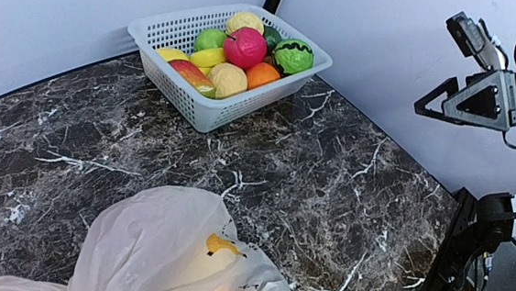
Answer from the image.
If the plastic bag at pixel 165,247 were knocked straight sideways toward the closer of the photo's left and right edges, which edge would it head for, left or right?
=> Left
Would shoving the plastic bag at pixel 165,247 leftward bring it closer to the middle of the picture?
=> No
